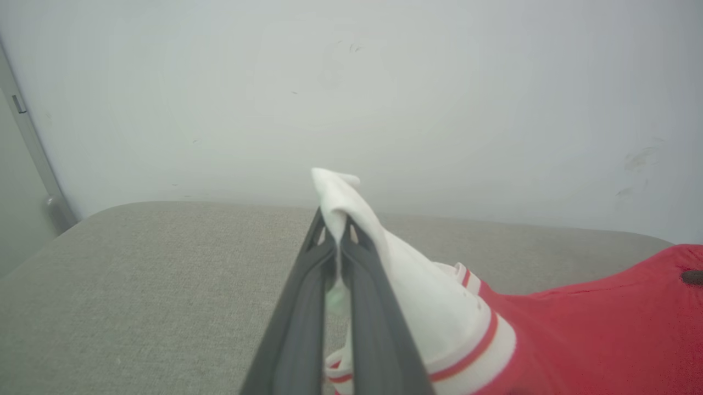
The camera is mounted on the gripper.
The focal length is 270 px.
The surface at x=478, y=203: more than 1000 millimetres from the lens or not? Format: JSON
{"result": false}
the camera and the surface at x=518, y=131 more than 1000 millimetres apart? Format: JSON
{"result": false}
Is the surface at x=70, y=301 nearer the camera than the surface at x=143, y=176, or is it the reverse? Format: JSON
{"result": "surface at x=70, y=301"}
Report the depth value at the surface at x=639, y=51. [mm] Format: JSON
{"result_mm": 528}
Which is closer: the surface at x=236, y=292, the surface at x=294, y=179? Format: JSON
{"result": "surface at x=236, y=292"}
